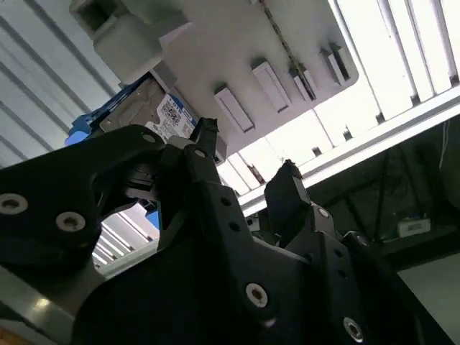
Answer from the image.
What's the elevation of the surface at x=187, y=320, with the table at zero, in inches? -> Approx. 10.7in
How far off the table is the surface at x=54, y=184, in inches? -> Approx. 9.9in
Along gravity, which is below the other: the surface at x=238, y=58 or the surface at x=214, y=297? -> The surface at x=238, y=58
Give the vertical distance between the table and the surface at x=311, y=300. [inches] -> Approx. 10.1in
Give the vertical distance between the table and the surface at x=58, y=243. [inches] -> Approx. 10.5in
